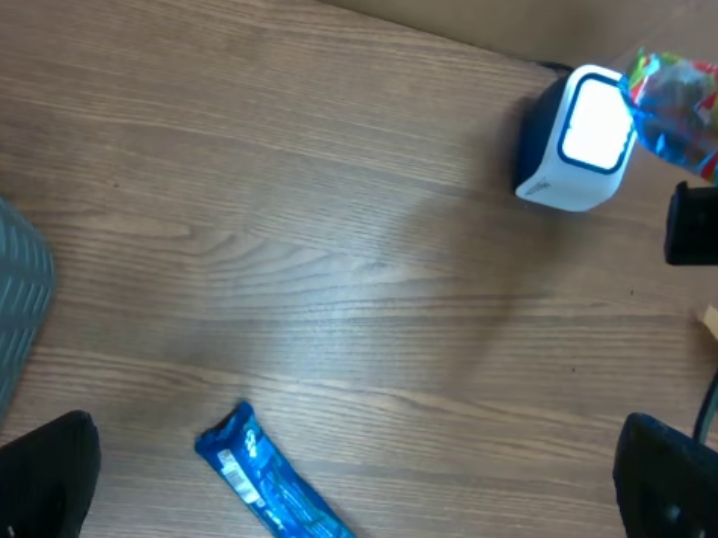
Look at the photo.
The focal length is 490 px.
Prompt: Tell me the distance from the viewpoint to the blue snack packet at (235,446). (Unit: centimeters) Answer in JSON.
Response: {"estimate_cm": 41.8}

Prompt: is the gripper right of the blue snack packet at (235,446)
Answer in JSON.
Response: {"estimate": true}

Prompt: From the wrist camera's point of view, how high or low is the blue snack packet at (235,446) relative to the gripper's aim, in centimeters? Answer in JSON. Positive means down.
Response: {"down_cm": 24.9}

